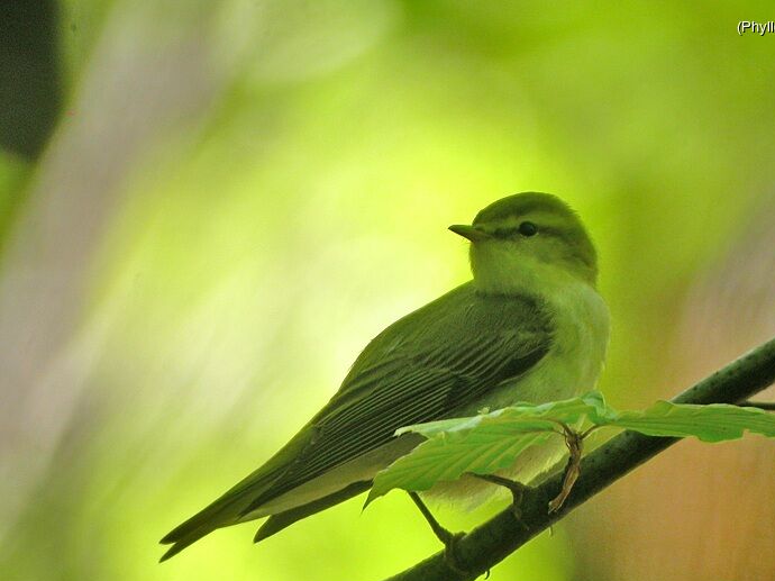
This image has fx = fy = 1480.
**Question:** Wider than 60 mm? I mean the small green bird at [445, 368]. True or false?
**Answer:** false

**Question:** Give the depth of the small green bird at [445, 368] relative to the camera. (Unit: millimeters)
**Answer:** 280

